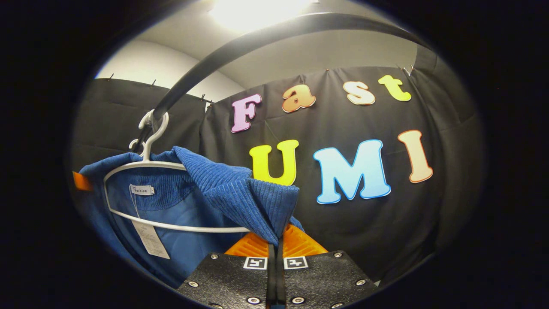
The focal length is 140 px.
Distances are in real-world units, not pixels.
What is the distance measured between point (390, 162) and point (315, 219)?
1.625ft

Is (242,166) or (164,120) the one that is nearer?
(164,120)

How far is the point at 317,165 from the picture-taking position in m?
0.688

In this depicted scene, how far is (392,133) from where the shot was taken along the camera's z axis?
513mm

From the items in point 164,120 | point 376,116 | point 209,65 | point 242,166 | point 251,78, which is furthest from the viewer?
point 251,78

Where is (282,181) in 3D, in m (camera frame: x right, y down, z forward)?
(0.042, 0.151, 0.757)

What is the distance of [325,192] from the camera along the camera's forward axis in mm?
634

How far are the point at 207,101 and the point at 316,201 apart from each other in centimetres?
141.0

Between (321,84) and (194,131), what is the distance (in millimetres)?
1109

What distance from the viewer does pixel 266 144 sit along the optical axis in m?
0.853

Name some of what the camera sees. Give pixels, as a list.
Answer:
- white tag (148,238)
- black rail (240,46)

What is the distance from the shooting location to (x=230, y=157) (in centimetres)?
95.8

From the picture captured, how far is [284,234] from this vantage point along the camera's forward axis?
104mm

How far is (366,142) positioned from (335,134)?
172 mm

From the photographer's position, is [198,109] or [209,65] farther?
[198,109]

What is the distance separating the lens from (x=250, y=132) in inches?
36.31

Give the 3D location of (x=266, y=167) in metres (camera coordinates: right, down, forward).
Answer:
(-0.053, 0.064, 0.823)

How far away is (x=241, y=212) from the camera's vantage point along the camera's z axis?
3.84 inches
